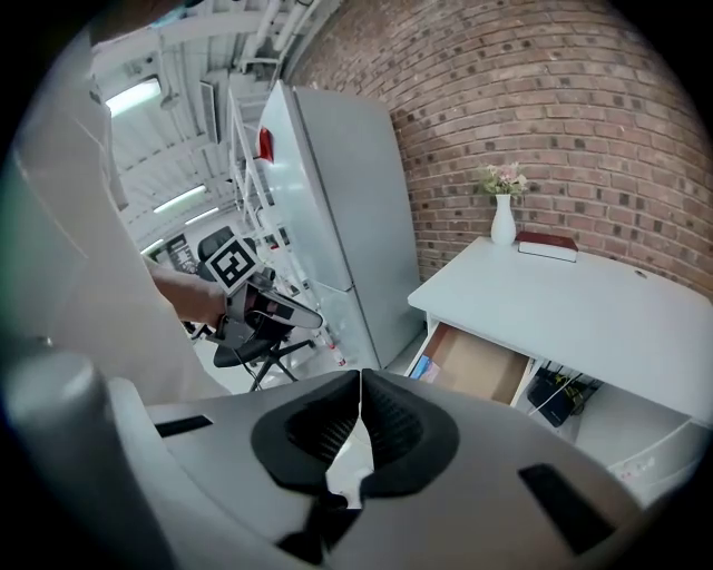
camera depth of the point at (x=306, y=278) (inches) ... 44
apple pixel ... Not in the image.
